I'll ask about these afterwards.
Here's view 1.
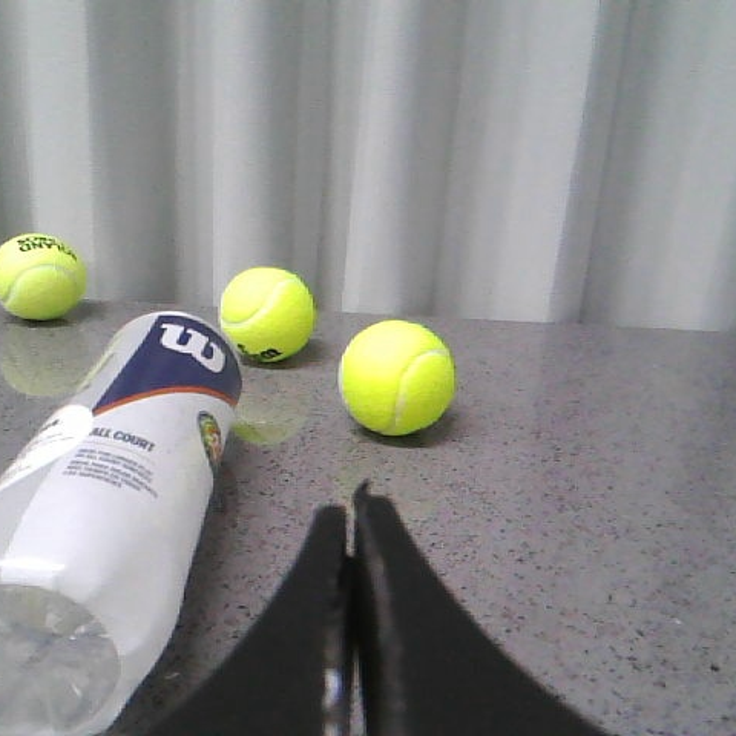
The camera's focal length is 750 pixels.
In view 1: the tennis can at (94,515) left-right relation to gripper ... left
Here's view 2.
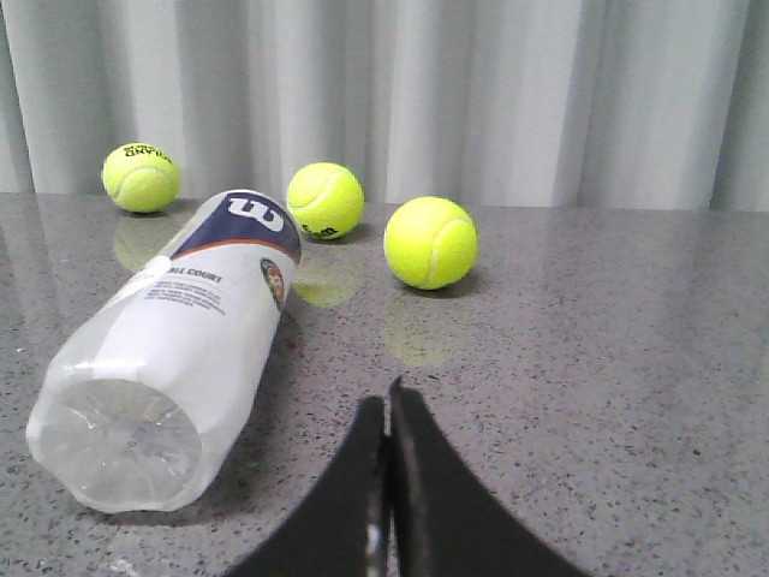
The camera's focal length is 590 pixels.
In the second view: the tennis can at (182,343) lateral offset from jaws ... 7.6cm to the left
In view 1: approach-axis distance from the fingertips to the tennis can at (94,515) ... 9.8cm
